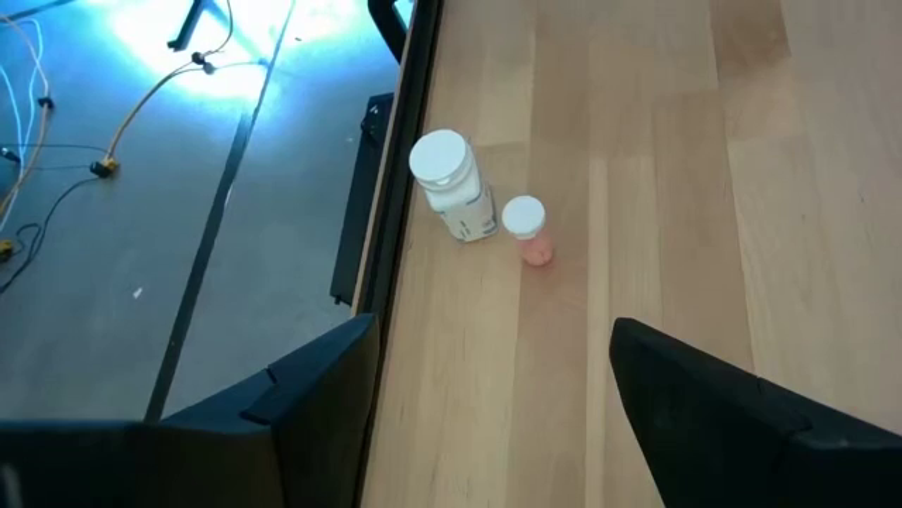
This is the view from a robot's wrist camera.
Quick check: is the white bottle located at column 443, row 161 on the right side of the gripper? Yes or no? No
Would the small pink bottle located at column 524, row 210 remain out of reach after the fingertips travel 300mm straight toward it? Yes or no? No
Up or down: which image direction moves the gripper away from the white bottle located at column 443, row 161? Down
